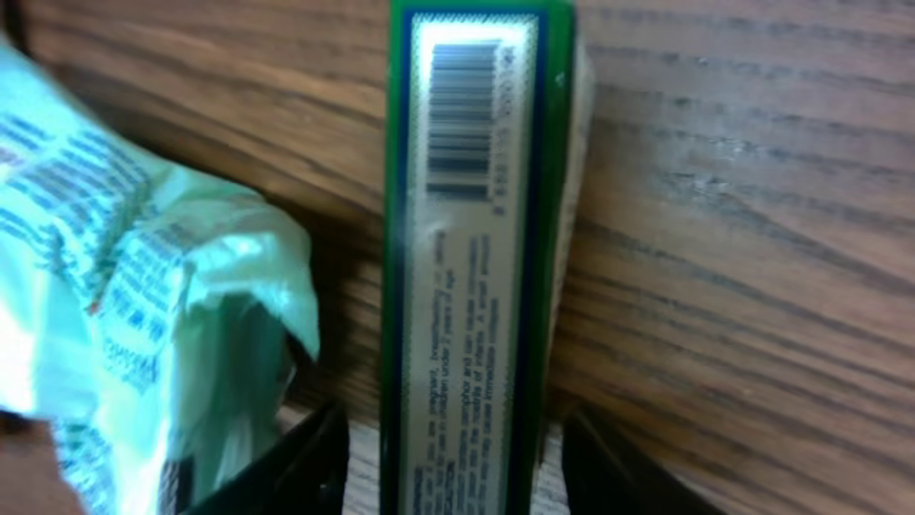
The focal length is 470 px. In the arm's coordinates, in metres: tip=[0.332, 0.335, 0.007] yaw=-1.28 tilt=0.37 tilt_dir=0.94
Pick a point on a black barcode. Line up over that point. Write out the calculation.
Black barcode: pixel (462, 77)
Going straight down, the gripper lands at: (452, 425)
Offset right in the image ≈ 0.006 m
Offset up in the image ≈ 0.064 m
Image right, in the arm's axes = (cos(yaw), sin(yaw)) = (cos(-1.28), sin(-1.28)) = (0.287, -0.958)
Image up, in the arm's axes = (-sin(yaw), cos(yaw)) = (0.958, 0.287)
Move = offset right × image right + offset up × image up = 0.006 × (0.287, -0.958) + 0.064 × (0.958, 0.287) = (0.063, 0.013) m
Target = tip + move = (0.332, 0.335) + (0.063, 0.013) = (0.395, 0.348) m
Distance to move = √(0.063² + 0.013²) = 0.064 m
Lined up to begin with (within 0.02 m)? 0.064 ≥ 0.02, so no
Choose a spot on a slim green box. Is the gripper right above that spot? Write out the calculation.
Slim green box: pixel (491, 86)
Going straight down, the gripper lands at: (452, 425)
Offset right in the image ≈ 0.009 m
Offset up in the image ≈ 0.063 m
Image right, in the arm's axes = (cos(yaw), sin(yaw)) = (cos(-1.28), sin(-1.28)) = (0.287, -0.958)
Image up, in the arm's axes = (-sin(yaw), cos(yaw)) = (0.958, 0.287)
Move = offset right × image right + offset up × image up = 0.009 × (0.287, -0.958) + 0.063 × (0.958, 0.287) = (0.063, 0.009) m
Target = tip + move = (0.332, 0.335) + (0.063, 0.009) = (0.395, 0.344) m
Distance to move = √(0.063² + 0.009²) = 0.064 m
Lined up (within 0.02 m)? 0.064 ≥ 0.02, so no
